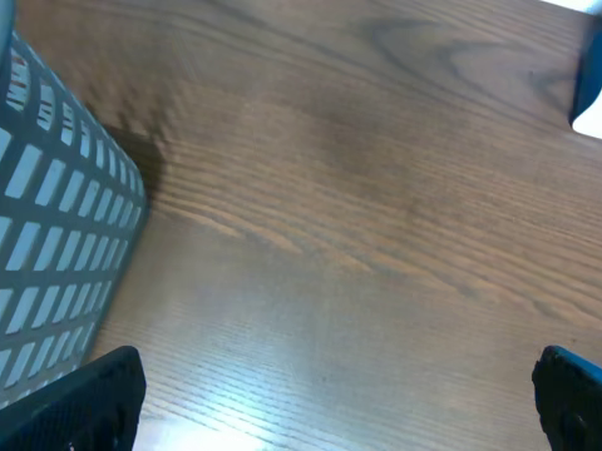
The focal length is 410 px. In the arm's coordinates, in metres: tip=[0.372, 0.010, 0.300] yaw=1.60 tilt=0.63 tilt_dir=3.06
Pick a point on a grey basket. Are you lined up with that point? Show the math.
Grey basket: pixel (38, 194)
Where the gripper would land if lowered vertically: (305, 313)
Gap right in the picture ≈ -0.141 m
Gap up in the picture ≈ 0.065 m
Picture right, in the arm's axes = (cos(yaw), sin(yaw)) = (cos(1.60), sin(1.60)) = (-0.029, 1.000)
Picture up, in the arm's axes = (-sin(yaw), cos(yaw)) = (-1.000, -0.029)
Move = gap right × picture right + gap up × picture up = -0.141 × (-0.029, 1.000) + 0.065 × (-1.000, -0.029) = (-0.061, -0.143) m
New position = tip + move = (0.372, 0.010) + (-0.061, -0.143) = (0.311, -0.133) m
Distance to move = √((-0.061)² + (-0.143)²) = 0.155 m
Lined up (within 0.02 m)? 0.155 ≥ 0.02, so no
